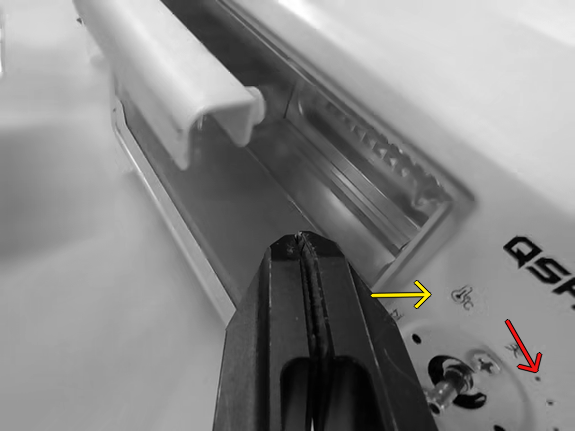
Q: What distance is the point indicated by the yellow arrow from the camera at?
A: The point indicated by the yellow arrow sits about 10.7 centimetres away.
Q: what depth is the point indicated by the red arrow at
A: Roughly 9.4 centimetres from the viewpoint.
